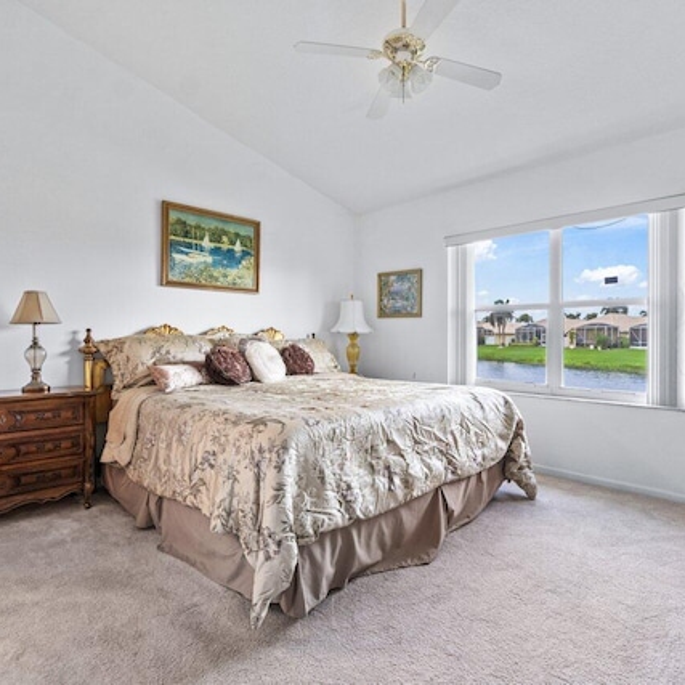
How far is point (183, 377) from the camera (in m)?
2.986
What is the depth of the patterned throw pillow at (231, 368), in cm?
318.2
